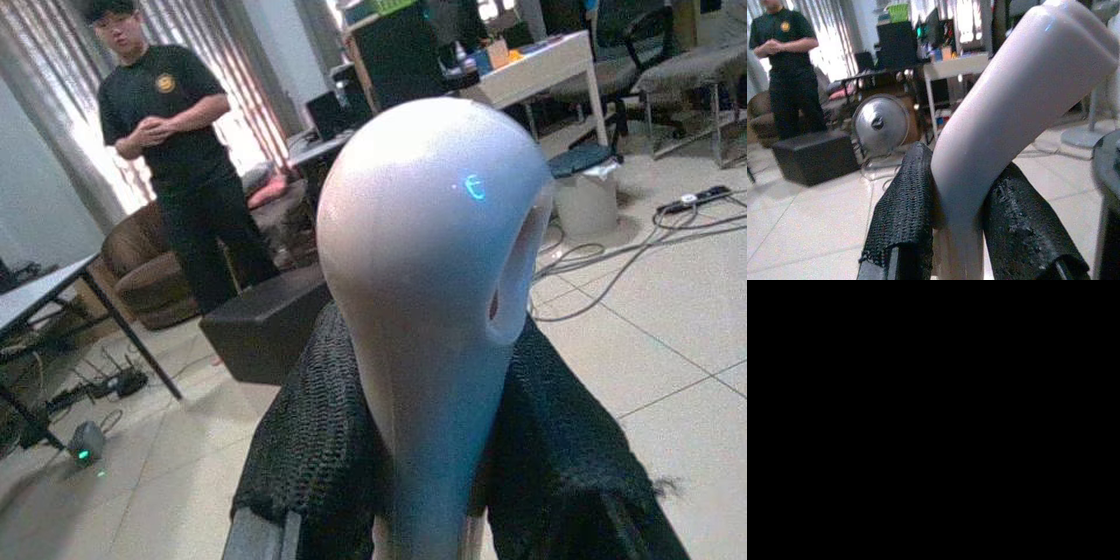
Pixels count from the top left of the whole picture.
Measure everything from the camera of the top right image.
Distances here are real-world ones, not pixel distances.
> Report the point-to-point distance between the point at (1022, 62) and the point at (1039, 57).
0.004 metres.
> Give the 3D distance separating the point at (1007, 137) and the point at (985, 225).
0.029 metres.
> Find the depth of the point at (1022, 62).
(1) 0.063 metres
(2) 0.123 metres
1
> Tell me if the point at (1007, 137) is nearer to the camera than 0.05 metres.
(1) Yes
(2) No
2
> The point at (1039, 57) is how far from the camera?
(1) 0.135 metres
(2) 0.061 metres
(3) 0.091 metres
2
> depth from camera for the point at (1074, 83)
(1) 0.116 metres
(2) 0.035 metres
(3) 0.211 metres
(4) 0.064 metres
4
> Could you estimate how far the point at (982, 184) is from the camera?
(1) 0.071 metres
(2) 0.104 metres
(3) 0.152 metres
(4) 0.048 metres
1
